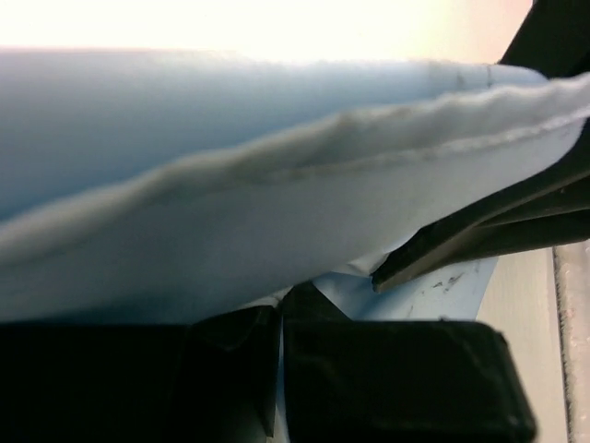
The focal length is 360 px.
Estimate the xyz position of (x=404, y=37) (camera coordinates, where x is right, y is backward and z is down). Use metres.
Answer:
(0.074, -0.248, -0.131)

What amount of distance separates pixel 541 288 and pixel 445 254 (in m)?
0.182

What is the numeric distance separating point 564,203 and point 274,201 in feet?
0.303

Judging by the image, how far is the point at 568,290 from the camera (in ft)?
0.840

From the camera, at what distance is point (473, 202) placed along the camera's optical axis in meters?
0.094

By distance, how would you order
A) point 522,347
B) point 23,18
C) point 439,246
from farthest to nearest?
1. point 522,347
2. point 23,18
3. point 439,246

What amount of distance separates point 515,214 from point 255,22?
6.95 inches

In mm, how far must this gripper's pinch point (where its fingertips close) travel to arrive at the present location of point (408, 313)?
67

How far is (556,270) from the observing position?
0.840ft

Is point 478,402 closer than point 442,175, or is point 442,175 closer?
point 478,402

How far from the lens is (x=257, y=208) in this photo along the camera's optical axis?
2.42 inches

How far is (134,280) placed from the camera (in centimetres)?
6.2

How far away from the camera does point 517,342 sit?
0.230 meters

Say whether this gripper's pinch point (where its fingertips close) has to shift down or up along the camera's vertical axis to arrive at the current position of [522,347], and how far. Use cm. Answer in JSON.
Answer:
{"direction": "down", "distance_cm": 6.2}

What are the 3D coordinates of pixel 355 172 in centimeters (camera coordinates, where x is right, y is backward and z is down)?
(1.0, -6.4, -1.0)

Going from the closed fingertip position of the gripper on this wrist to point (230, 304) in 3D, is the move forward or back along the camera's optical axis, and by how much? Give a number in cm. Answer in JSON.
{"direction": "back", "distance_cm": 6.8}

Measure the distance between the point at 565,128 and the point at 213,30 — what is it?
17.7 centimetres

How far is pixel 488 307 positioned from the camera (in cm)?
22.6

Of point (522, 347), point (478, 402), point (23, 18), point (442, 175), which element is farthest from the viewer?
point (522, 347)

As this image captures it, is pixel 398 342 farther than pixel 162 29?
No

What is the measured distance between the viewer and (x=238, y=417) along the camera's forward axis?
61 mm

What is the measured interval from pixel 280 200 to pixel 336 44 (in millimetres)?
201

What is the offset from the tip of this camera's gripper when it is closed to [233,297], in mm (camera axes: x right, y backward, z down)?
(-8, 70, -1)

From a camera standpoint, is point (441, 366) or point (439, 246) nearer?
point (441, 366)

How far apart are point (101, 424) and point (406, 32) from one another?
28.4 centimetres

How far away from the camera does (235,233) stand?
6.4cm

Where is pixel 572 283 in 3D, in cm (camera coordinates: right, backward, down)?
(20.0, -25.8, 4.1)
